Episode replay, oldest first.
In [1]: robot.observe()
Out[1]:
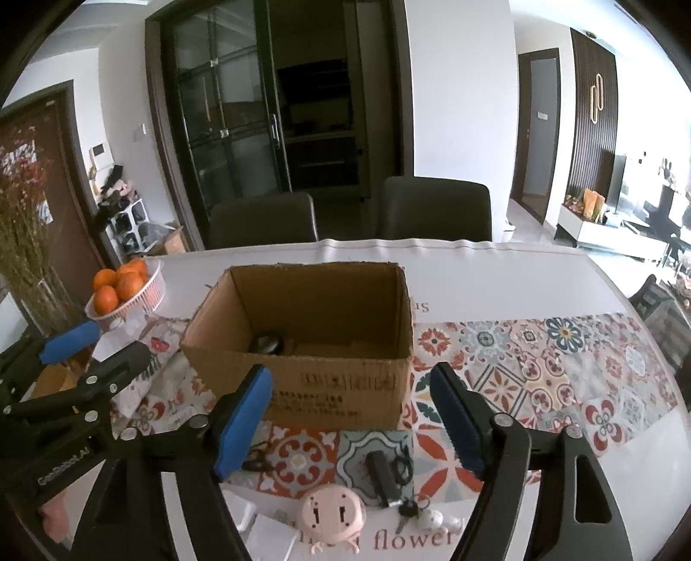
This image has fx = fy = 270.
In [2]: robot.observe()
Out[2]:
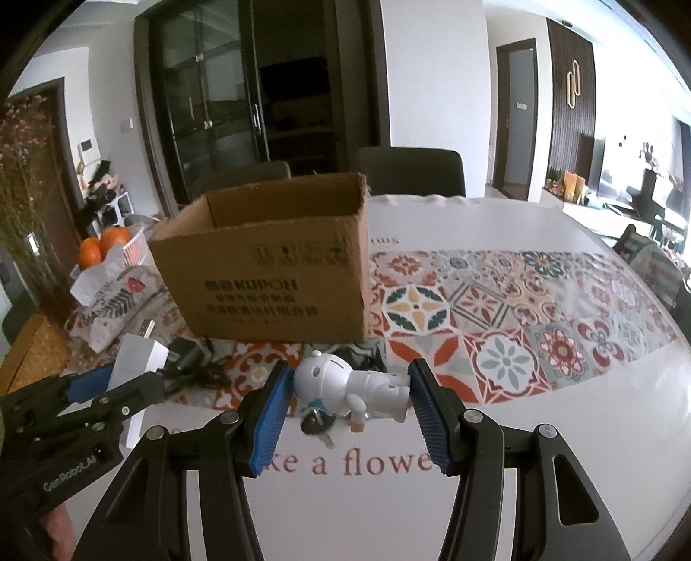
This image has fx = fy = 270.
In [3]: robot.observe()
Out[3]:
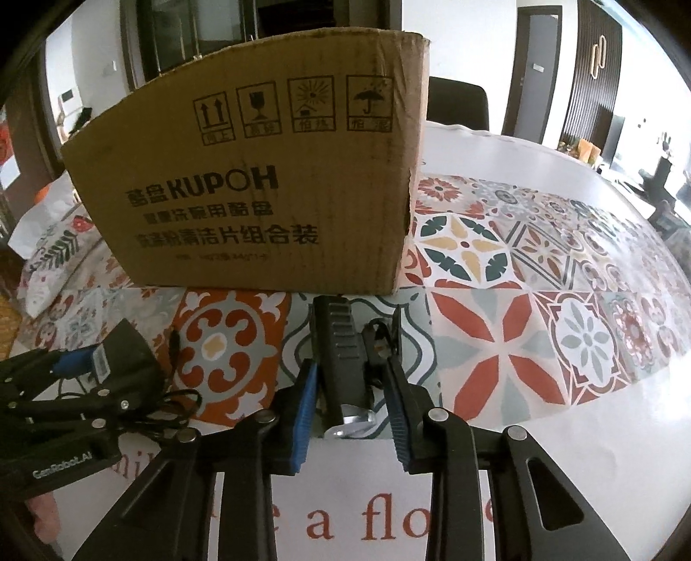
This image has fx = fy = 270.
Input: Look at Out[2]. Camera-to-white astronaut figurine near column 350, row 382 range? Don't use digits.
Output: Ten centimetres
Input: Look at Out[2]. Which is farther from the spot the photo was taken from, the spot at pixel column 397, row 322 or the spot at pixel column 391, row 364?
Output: The spot at pixel column 397, row 322
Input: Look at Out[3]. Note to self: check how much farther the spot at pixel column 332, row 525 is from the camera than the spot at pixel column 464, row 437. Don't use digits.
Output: Three centimetres
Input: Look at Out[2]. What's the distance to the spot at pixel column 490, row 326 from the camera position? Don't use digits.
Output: Thirty centimetres
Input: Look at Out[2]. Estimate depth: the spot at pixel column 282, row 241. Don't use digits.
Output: Twenty-one centimetres
